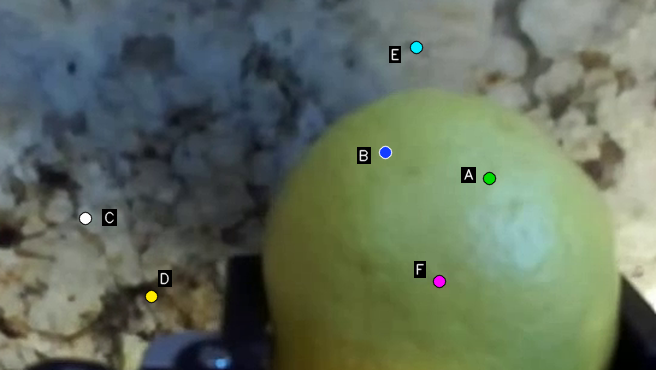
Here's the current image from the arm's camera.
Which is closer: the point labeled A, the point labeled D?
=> the point labeled A
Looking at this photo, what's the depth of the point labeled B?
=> 5.2in
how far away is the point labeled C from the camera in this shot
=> 7.0in
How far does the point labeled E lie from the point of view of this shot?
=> 6.6in
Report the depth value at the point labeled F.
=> 4.8in
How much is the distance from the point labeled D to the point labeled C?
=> 0.9in
